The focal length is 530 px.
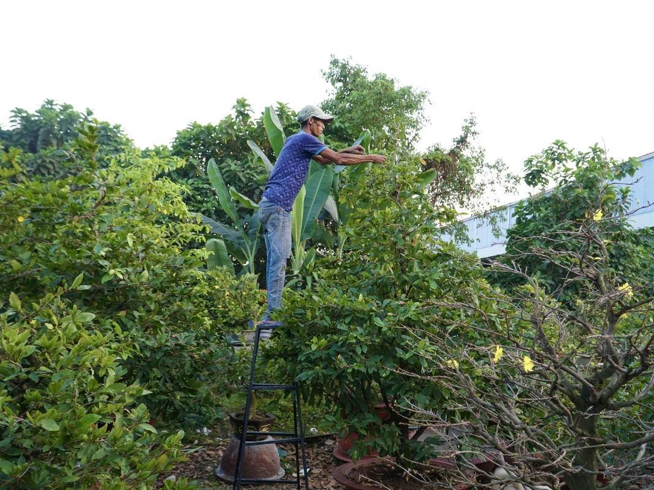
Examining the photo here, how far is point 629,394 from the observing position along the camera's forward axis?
132 inches

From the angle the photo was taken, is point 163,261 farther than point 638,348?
Yes

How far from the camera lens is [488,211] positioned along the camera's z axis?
15.1 meters

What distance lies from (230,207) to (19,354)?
791 centimetres

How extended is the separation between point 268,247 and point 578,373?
8.19ft

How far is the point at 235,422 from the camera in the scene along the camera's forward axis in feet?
15.1

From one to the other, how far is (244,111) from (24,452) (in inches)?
432

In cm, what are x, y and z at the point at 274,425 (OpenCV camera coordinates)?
(-59, 201, 590)

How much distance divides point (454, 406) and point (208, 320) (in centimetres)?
193

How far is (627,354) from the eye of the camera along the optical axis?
7.49ft

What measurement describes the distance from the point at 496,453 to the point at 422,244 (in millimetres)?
1789

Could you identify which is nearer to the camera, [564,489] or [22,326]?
[22,326]

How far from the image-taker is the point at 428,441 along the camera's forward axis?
331cm

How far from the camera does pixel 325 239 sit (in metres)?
10.7

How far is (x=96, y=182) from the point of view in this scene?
3628mm

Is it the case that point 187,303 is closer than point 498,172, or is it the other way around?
point 187,303

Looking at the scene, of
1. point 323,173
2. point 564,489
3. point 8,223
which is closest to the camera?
point 8,223

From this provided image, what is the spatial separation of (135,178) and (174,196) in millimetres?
932

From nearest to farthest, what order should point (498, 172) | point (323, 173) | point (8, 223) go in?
1. point (8, 223)
2. point (323, 173)
3. point (498, 172)

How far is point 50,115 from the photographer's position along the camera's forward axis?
47.6 feet

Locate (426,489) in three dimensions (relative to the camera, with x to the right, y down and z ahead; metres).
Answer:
(0.72, 1.77, 3.85)

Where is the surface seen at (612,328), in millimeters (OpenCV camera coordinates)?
(1323, 388, 2459)

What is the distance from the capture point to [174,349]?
376 centimetres
